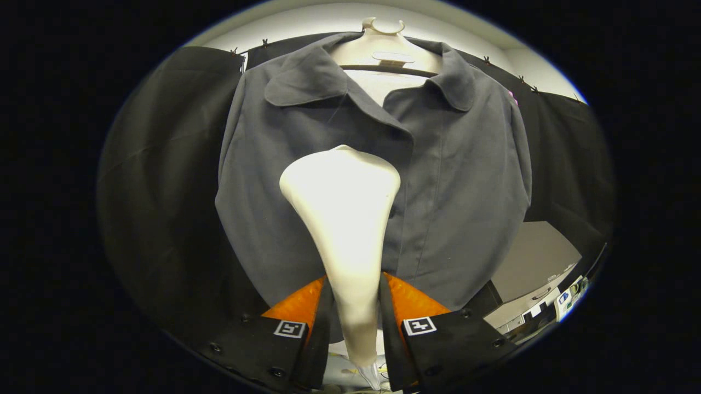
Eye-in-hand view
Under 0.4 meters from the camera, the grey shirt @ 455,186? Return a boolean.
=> True
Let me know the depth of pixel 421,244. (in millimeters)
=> About 206 millimeters
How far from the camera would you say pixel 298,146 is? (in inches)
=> About 6.3 inches
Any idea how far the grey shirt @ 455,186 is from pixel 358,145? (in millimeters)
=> About 119 millimeters
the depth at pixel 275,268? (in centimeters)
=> About 19.8 centimeters
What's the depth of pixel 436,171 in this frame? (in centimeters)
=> About 16.9 centimeters
